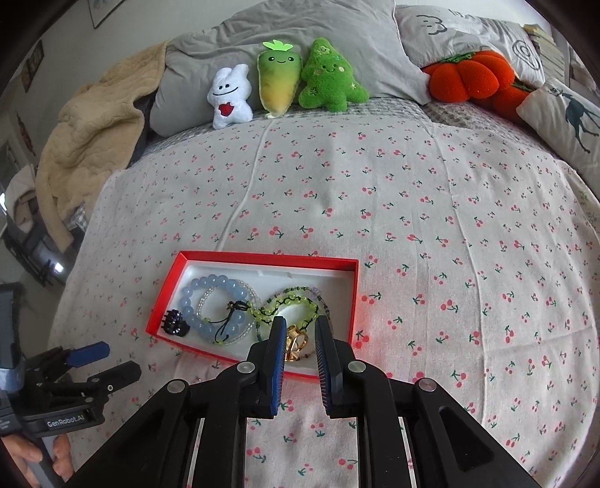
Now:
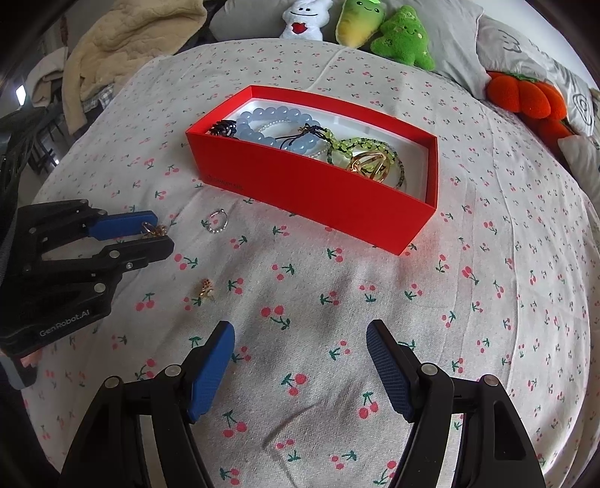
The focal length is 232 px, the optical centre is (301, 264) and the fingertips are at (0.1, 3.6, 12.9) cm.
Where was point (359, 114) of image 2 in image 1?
[278, 260]
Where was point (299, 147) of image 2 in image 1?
[230, 330]
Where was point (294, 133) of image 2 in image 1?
[224, 313]
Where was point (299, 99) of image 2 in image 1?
[224, 256]
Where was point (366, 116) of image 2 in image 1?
[285, 260]
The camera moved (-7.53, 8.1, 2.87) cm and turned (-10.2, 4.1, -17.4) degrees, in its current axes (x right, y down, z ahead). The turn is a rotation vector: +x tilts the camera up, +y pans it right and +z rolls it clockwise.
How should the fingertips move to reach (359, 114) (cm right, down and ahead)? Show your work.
Same point in image 1: (278, 260)
Lens distortion: too large to triangulate
Depth: about 16.0 cm
Right of the camera: about 4.8 cm
Down from the camera: about -12.5 cm
From the fingertips = (right, down, depth) - fingertips = (4.8, -12.5, 16.0) - (0.1, 3.6, 12.9) = (4.7, -16.1, 3.1) cm
Is that point where the fingertips would close? no
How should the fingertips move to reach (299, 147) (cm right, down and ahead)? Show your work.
Same point in image 1: (230, 330)
Lens distortion: too large to triangulate
Depth: about 14.6 cm
Right of the camera: about -0.2 cm
Down from the camera: about -8.1 cm
From the fingertips = (right, down, depth) - fingertips = (-0.2, -8.1, 14.6) - (0.1, 3.6, 12.9) = (-0.3, -11.7, 1.7) cm
Is that point where the fingertips would close? no
